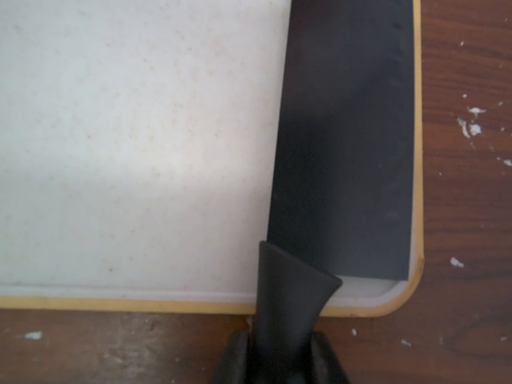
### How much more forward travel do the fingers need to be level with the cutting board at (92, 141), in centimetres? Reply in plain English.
Along where the gripper points, the separation between its tips and the cutting board at (92, 141) is 4.0 cm.

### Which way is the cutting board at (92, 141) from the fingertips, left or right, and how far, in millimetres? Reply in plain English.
Seen from the wrist camera, the cutting board at (92, 141) is offset from the fingertips by 78 mm to the left.

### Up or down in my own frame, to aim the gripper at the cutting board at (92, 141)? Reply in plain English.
For pointing at the cutting board at (92, 141), the required vertical shift in the gripper frame is up.

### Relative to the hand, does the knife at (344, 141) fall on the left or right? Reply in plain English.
Compared with the jaws, the knife at (344, 141) is off to the right.

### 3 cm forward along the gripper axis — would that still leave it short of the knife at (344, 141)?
yes

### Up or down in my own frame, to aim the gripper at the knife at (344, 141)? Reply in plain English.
In gripper coordinates, the vertical direction toward the knife at (344, 141) is up.

